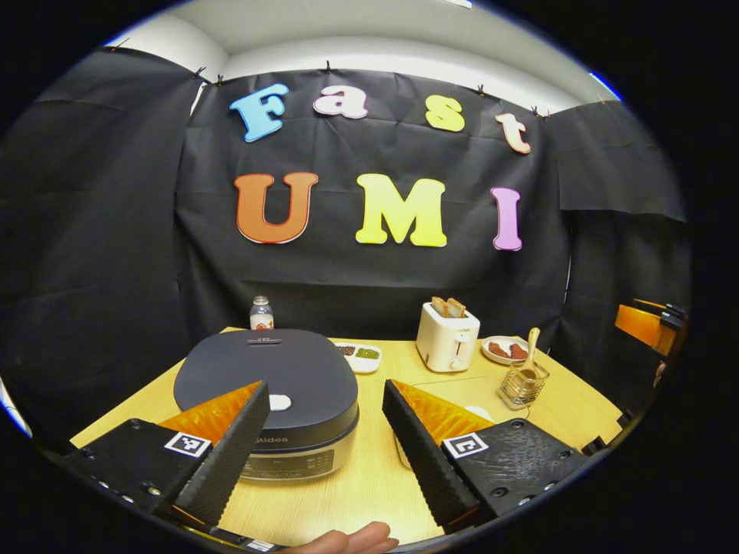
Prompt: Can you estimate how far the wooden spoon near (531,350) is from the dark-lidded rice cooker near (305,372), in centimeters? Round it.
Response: roughly 50 cm

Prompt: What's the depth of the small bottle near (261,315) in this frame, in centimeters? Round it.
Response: I'd say 56 cm.

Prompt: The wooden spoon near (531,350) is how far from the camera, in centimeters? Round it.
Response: The camera is 46 cm from the wooden spoon near (531,350).

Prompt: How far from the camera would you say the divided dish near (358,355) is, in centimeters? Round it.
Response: Its depth is about 65 cm.

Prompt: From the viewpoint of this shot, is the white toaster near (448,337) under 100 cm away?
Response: yes

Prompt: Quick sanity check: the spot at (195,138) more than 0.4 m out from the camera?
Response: yes

